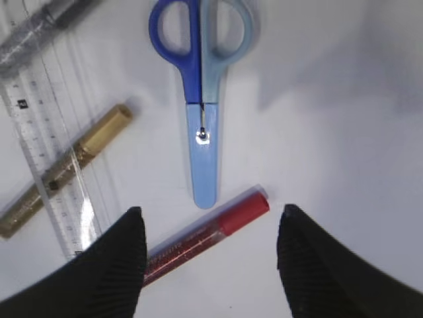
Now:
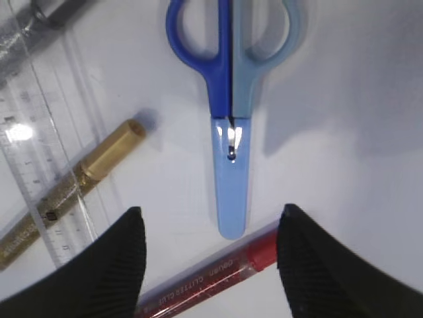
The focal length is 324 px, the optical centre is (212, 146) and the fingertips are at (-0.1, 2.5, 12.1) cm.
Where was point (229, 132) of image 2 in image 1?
[201, 115]
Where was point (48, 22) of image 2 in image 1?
[55, 24]
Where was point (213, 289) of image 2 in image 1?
[190, 252]
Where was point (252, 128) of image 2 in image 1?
[220, 113]
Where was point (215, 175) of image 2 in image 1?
[190, 153]
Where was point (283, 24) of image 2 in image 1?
[240, 28]
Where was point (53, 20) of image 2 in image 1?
[59, 23]
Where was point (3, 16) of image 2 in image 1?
[20, 17]
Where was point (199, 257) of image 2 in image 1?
[177, 225]
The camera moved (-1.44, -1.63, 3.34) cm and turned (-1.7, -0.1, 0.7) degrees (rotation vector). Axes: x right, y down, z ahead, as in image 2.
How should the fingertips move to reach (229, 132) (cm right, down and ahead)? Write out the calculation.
Match in image 1: (201, 115)
Lens distortion: small
Without the rotation = (201, 115) rotated by (1.7, 0.1, -0.7) degrees = (201, 105)
Disparity in x = 201 − 229 = -28 px
Pixels from centre = 201 − 212 = -11 px
Depth = (focal length × move right − pixels from centre × move ahead) ÷ disparity = (324 × (-1.44) − (-11) × 3.34) ÷ (-28) = (-466.56 − (-36.74)) ÷ (-28) = -429.82 ÷ (-28) = 15.4 cm
Right of the camera = (x − centre x) × depth ÷ focal length = (229 − 212) × 15.4 ÷ 324 = 0.8 cm
Down from the camera = (y − centre y) × depth ÷ focal length = (132 − 146) × 15.4 ÷ 324 = -0.7 cm
Offset = (right, down, depth) − fingertips = (0.8, -0.7, 15.4) − (-0.1, 2.5, 12.1) = (0.9, -3.2, 3.3) cm
Between the fingers? no
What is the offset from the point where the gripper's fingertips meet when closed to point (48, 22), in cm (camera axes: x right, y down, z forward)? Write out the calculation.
Match in image 1: (55, 24)
Lens distortion: small
Without the rotation = (55, 24) rotated by (1.7, 0.1, -0.7) degrees = (52, 15)
Disparity in y = 15 − 22 = -7 px, too small to triangulate
Depth by eye ≈ 12.9 cm
Right of the camera = (x − centre x) × depth ÷ focal length = (48 − 212) × 12.9 ÷ 324 = -6.5 cm
Down from the camera = (y − centre y) × depth ÷ focal length = (22 − 146) × 12.9 ÷ 324 = -4.9 cm
Offset = (right, down, depth) − fingertips = (-6.5, -4.9, 12.9) − (-0.1, 2.5, 12.1) = (-6.4, -7.4, 0.8) cm
Between the fingers? no
